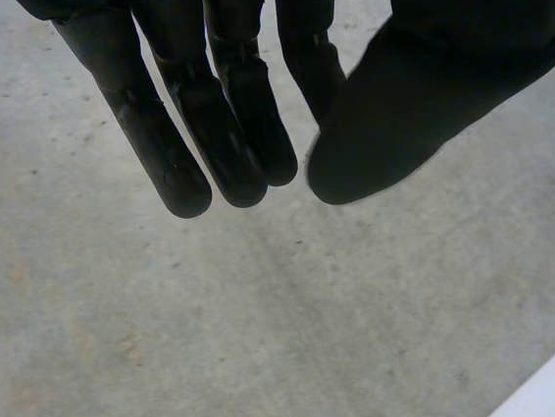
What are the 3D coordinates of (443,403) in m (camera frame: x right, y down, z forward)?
(0.284, 0.334, 0.642)

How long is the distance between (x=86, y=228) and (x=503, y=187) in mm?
844

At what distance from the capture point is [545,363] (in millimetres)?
699

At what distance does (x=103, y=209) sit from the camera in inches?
25.86

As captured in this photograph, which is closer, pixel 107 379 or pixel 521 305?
pixel 107 379

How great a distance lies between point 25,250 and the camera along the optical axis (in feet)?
2.007

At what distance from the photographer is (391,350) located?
0.659m

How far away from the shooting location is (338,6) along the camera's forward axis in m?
0.954

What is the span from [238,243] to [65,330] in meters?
0.294

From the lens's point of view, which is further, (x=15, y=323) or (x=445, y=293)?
(x=445, y=293)

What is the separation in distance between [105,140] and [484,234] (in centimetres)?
76.7

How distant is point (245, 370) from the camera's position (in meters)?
0.605

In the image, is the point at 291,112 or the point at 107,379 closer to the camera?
the point at 107,379

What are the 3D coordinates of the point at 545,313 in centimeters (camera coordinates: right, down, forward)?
(53.6, 21.0, 74.4)

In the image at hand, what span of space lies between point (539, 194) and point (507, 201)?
0.096 metres

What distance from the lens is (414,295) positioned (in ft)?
2.312

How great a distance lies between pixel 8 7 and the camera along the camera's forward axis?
769 millimetres

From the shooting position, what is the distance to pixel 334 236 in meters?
0.718

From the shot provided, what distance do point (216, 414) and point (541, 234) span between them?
2.462ft

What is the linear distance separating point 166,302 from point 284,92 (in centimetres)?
48.6

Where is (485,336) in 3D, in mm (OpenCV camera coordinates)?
(390, 239, 702)
